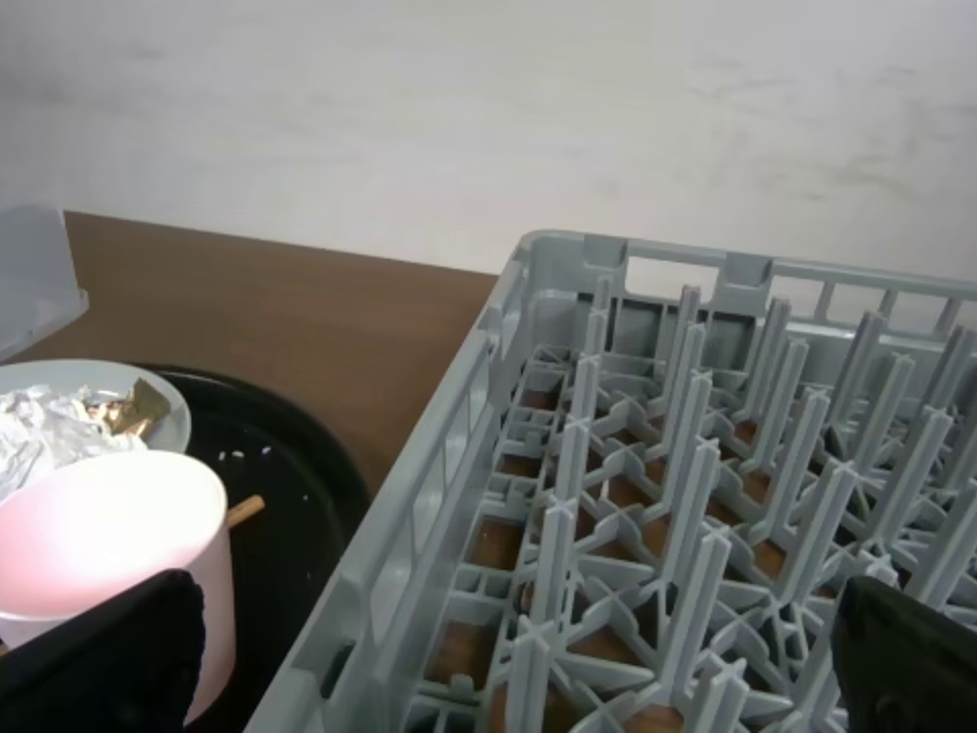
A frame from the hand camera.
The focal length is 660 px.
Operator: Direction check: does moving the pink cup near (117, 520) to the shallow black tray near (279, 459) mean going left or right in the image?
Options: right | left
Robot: right
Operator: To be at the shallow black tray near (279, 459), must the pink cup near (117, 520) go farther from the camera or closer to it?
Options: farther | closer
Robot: farther
